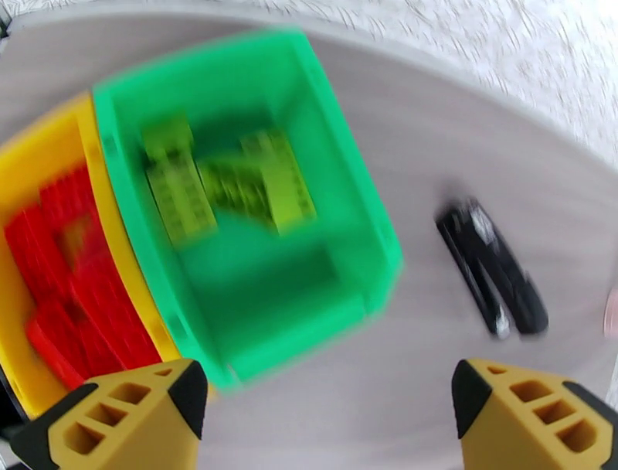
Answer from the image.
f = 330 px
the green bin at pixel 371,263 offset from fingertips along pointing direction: 9.4 centimeters
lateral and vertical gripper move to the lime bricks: 5.5 centimeters left; 2.4 centimeters up
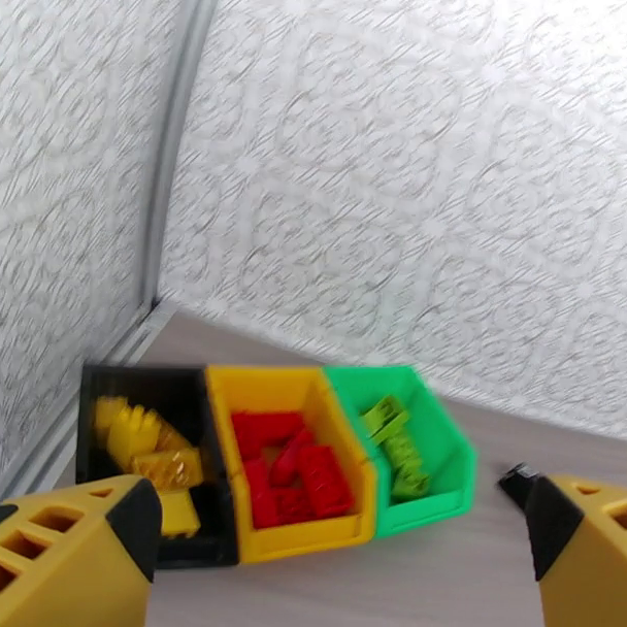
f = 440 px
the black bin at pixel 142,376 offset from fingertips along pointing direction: 23.9 centimeters
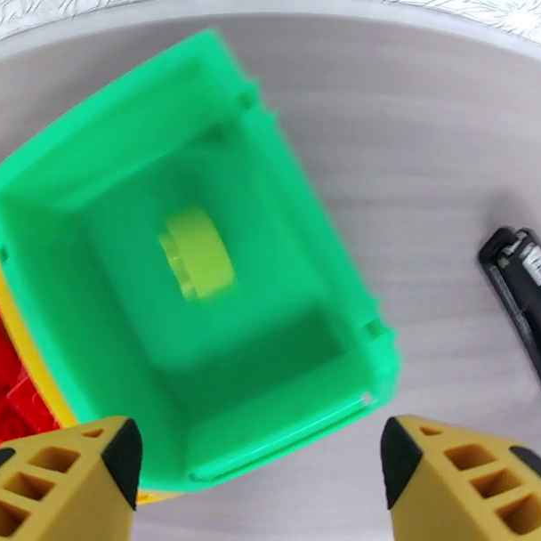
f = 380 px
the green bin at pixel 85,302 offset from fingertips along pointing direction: 8.1 centimeters
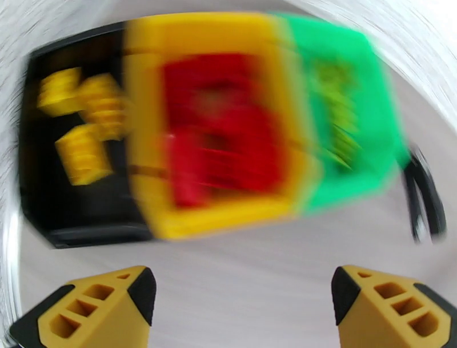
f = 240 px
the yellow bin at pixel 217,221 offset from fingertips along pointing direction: 9.5 centimeters
